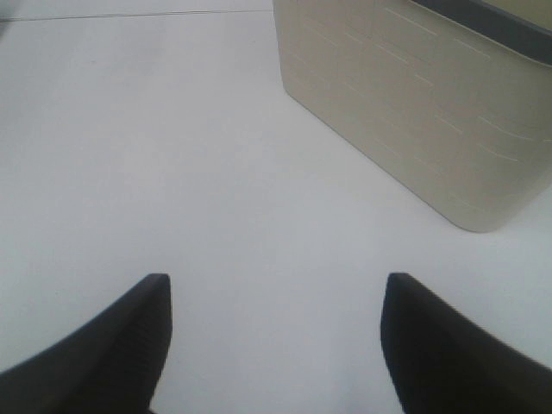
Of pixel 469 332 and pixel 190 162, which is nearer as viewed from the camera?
pixel 469 332

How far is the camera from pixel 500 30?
0.858ft

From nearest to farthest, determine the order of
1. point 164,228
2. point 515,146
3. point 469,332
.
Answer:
point 469,332, point 515,146, point 164,228

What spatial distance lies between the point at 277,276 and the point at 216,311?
0.062 meters

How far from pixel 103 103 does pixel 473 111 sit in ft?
1.468

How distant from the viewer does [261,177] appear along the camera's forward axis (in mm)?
470

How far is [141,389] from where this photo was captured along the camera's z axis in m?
0.097

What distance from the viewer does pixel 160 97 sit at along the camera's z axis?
22.26 inches

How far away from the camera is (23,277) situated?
406mm

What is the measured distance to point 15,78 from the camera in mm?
609

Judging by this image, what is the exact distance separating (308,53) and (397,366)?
1.268 ft

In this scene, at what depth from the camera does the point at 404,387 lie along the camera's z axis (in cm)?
10.5

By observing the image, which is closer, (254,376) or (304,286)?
(254,376)

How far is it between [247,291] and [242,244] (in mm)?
50

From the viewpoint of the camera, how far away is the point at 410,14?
0.310m

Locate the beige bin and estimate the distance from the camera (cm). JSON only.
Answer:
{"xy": [423, 113], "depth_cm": 35.9}

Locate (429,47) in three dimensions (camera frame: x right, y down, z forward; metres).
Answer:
(0.110, -0.104, 0.313)

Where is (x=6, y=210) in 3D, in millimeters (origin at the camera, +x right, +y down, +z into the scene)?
(-283, 20, 457)
